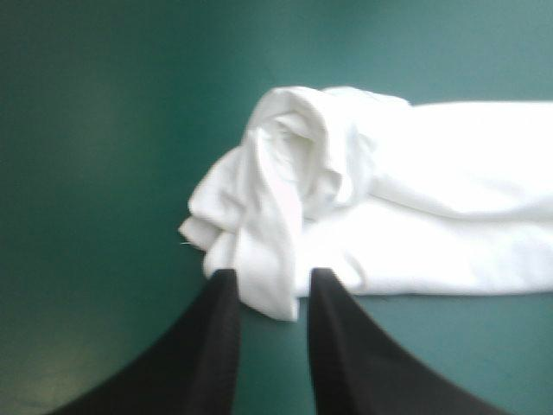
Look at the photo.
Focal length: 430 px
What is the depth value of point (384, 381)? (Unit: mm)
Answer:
67 mm.
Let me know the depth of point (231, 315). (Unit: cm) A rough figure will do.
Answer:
10 cm.
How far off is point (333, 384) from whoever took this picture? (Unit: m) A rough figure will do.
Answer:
0.08 m.
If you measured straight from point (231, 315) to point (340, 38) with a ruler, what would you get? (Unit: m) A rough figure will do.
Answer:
0.30 m.
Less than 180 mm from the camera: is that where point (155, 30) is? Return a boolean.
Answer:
False
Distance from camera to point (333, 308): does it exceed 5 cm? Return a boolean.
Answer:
True
